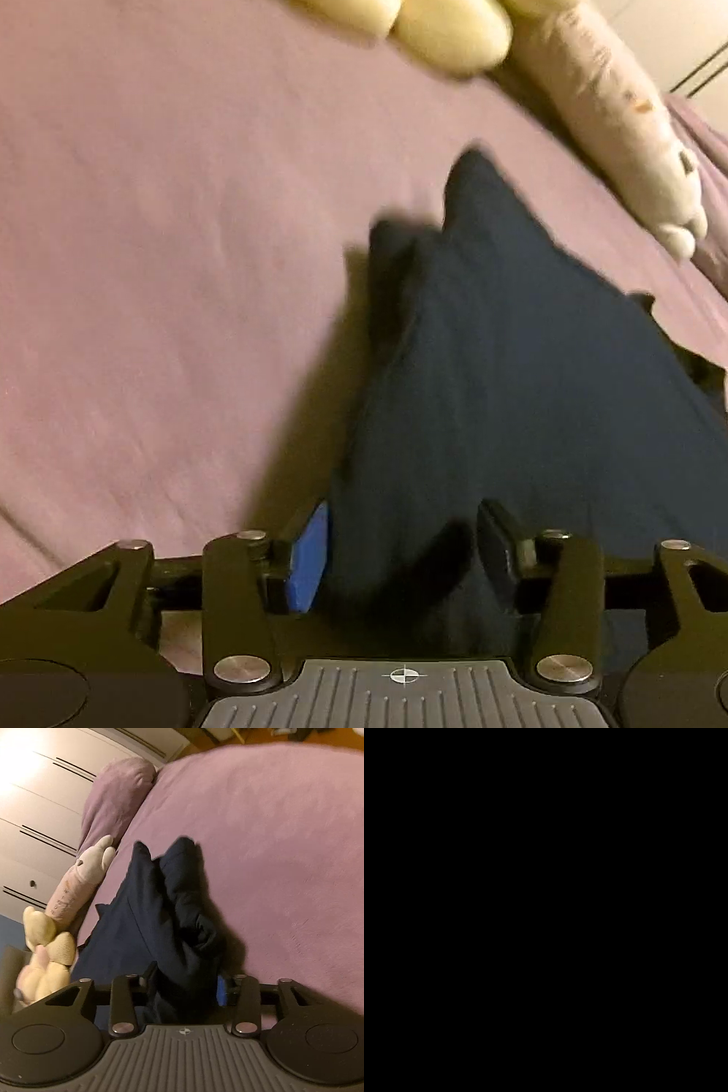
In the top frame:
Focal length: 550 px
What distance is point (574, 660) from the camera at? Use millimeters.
60
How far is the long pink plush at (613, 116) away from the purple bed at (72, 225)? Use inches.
26.8
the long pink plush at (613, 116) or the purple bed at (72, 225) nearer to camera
purple bed
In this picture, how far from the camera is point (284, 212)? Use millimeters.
299
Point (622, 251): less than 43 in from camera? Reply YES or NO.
YES
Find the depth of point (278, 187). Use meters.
0.307
